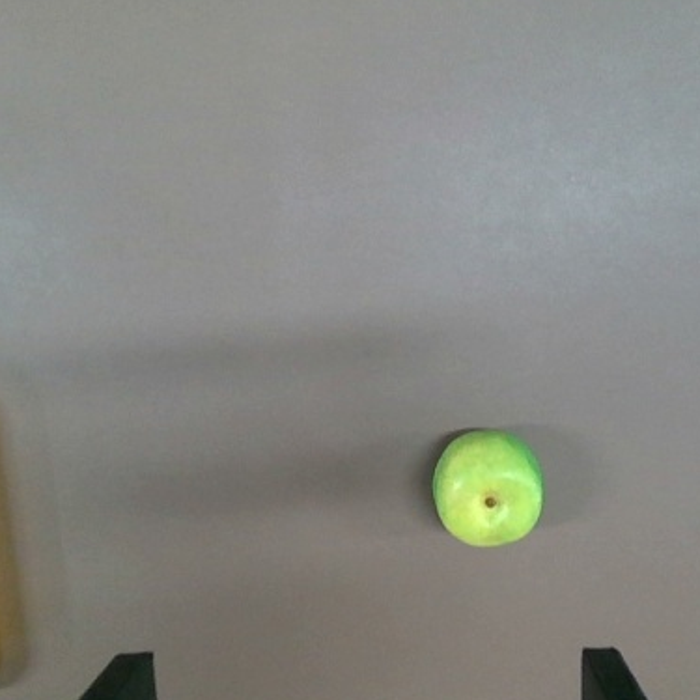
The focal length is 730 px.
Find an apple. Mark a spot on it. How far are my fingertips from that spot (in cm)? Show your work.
Where the fingertips would meet: pixel (369, 663), depth ≈ 16.4 cm
Apple: pixel (488, 488), depth ≈ 49.4 cm
Ahead = object depth − fingertip depth = 49.4 − 16.4 = 33.0 cm
Right of the fingertips ≈ 5.9 cm
Down from the fingertips ≈ 0.0 cm
Straight-line distance = √(ahead² + right² + down²) = √(33.0² + 5.9² + 0.0²) = 33.5 cm
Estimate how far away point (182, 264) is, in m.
0.535
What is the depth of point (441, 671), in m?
0.593
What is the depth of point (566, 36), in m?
0.493
